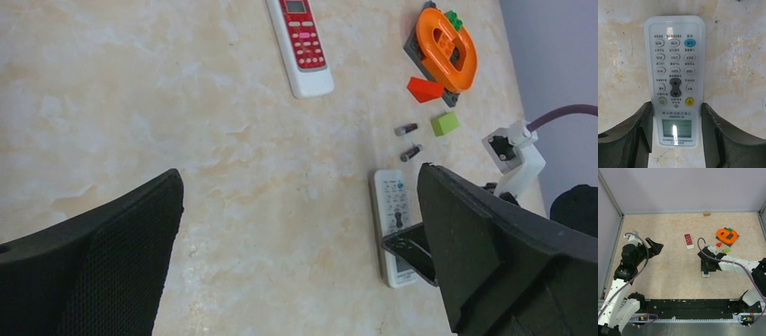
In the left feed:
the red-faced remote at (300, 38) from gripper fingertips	31cm.
